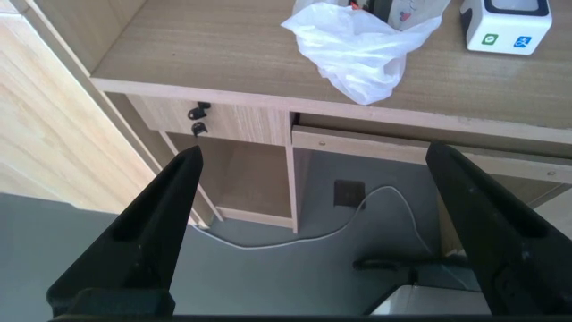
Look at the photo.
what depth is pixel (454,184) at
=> 104 millimetres
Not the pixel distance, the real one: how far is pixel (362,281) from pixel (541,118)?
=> 696 millimetres
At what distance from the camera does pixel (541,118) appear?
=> 382 millimetres
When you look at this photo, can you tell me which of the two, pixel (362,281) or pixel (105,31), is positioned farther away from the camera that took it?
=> pixel (362,281)
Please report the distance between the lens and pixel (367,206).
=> 1045 millimetres
